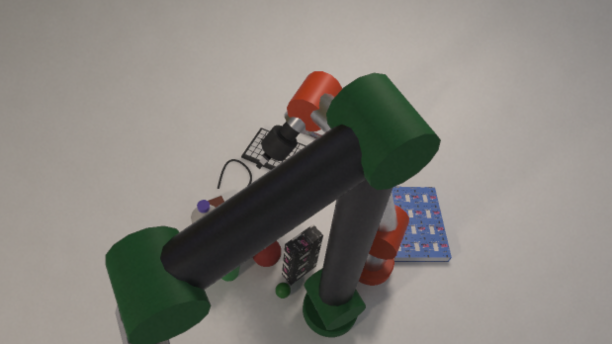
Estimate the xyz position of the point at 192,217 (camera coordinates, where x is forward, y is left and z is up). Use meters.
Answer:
(1.186, 0.281, -0.114)

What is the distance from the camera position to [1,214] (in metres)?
1.292

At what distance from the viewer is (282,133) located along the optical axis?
1.090 metres

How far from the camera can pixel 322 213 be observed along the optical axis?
137.5 centimetres

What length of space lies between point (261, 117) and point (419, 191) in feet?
1.852

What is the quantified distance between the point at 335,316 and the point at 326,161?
1.901ft

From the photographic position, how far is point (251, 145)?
1.479 metres

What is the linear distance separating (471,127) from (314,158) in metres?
1.174

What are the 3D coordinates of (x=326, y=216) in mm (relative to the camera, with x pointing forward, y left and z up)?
(1368, -61, -129)

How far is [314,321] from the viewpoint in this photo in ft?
3.786

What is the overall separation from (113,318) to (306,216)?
770 mm

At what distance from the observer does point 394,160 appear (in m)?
0.583

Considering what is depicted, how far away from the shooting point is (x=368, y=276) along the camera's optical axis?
1234mm

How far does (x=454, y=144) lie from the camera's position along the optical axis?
61.79 inches

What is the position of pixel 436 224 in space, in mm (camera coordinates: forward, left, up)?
(1351, -373, -151)

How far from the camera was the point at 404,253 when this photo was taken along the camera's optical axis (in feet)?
4.230
